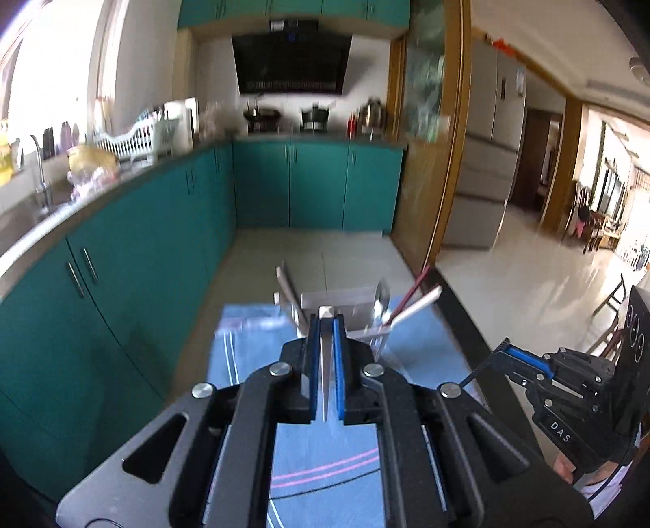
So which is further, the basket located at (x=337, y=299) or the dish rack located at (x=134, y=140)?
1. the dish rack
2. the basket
1
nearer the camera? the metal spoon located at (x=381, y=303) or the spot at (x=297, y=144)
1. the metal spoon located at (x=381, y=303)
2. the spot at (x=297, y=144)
1
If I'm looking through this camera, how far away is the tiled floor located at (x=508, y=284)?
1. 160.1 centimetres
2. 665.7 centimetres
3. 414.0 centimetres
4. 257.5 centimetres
1
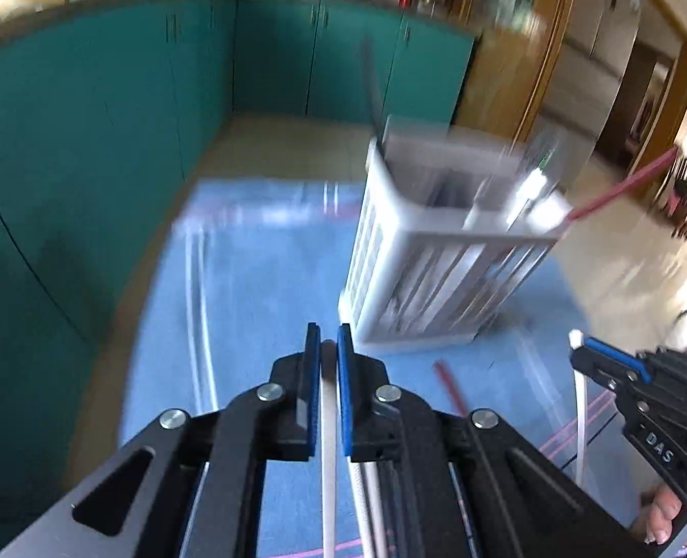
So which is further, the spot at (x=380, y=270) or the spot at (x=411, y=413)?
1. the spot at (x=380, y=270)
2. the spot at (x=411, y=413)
1
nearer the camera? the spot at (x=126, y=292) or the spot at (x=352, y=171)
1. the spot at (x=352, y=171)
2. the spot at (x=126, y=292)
2
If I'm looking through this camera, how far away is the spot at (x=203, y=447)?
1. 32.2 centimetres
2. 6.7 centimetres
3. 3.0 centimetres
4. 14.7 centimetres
2
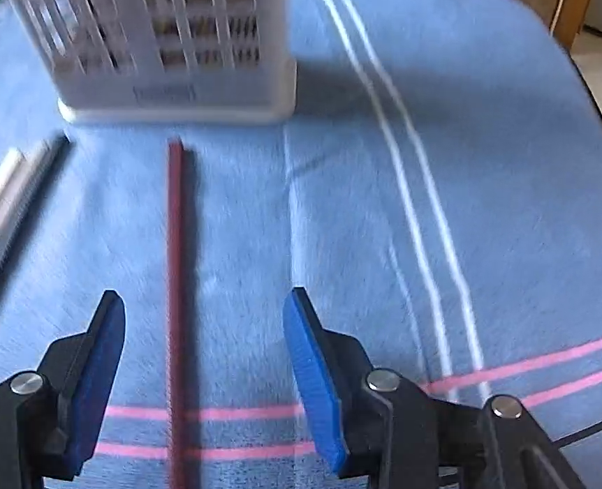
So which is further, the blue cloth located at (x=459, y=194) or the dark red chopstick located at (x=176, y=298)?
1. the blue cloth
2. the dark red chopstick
1
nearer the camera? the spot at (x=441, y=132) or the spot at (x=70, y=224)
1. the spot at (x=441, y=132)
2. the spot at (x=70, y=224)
2
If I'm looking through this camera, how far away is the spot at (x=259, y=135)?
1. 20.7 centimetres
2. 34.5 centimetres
1
